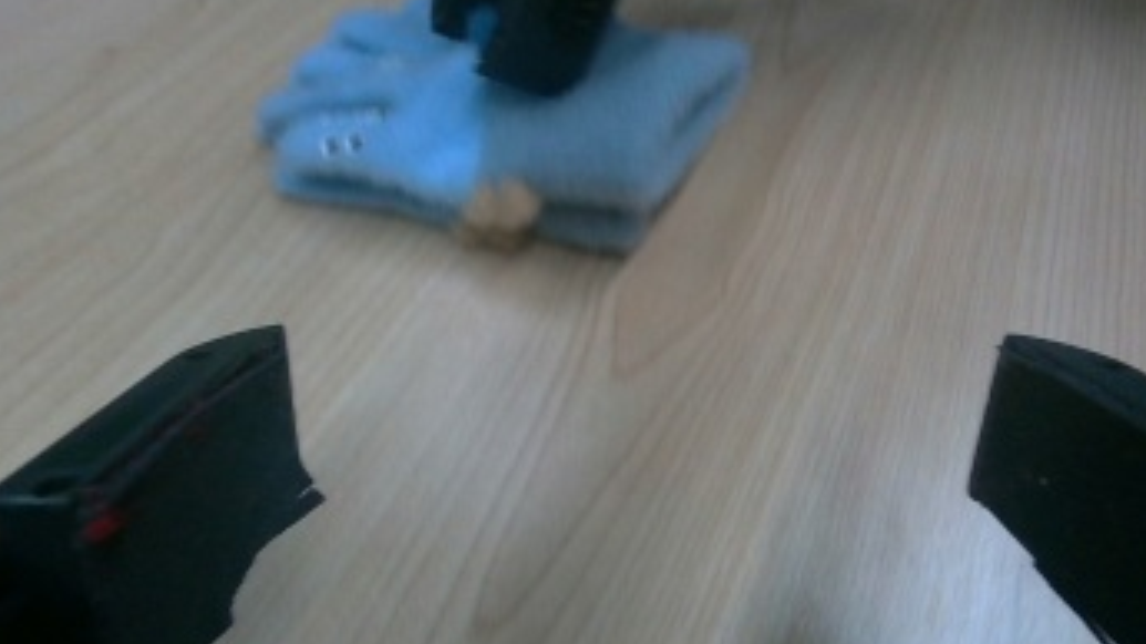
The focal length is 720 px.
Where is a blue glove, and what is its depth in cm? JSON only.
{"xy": [403, 137], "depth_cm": 18.3}
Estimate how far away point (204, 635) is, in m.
0.07
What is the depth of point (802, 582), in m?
0.13
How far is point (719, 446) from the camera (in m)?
0.14
